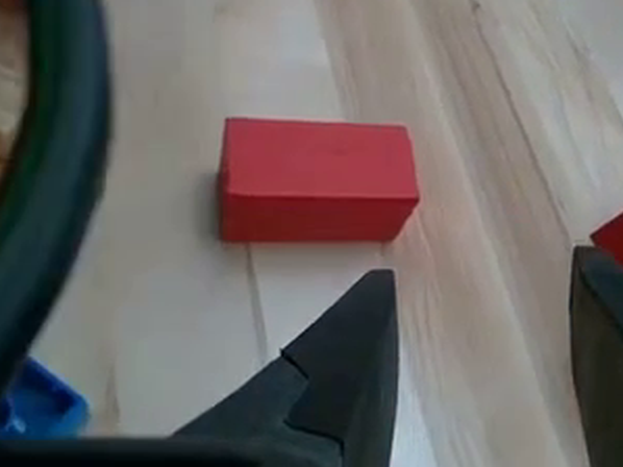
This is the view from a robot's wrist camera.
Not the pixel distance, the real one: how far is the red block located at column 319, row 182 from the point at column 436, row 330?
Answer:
2.5 inches
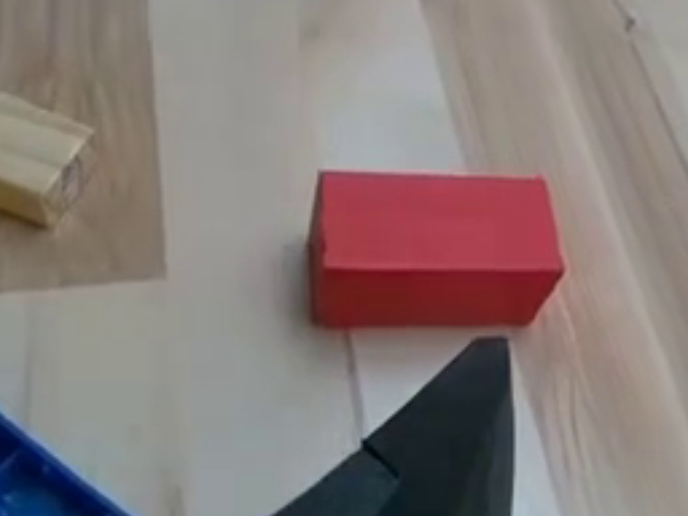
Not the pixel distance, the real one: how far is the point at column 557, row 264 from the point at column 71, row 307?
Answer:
4.7 inches
